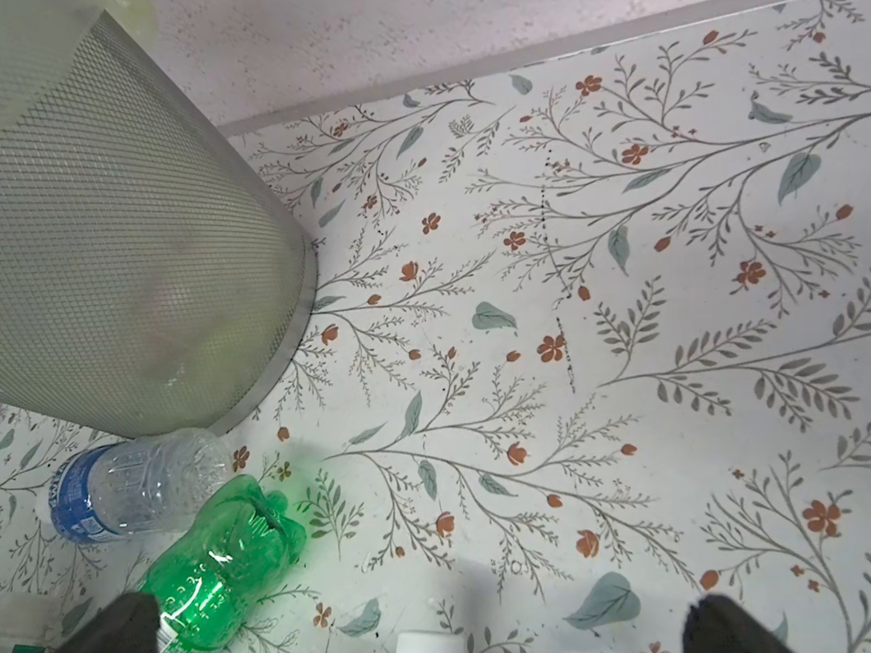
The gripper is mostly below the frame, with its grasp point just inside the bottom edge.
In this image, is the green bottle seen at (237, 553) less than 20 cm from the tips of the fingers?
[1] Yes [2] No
2

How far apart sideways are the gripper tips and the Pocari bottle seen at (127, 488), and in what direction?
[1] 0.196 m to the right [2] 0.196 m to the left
2

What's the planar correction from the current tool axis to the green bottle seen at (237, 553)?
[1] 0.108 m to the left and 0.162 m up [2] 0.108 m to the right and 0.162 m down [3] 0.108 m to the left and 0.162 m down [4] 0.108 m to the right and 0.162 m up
3

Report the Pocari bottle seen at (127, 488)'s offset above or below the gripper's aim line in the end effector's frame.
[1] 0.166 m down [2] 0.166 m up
1

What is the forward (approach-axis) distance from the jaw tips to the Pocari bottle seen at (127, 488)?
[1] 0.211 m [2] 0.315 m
1

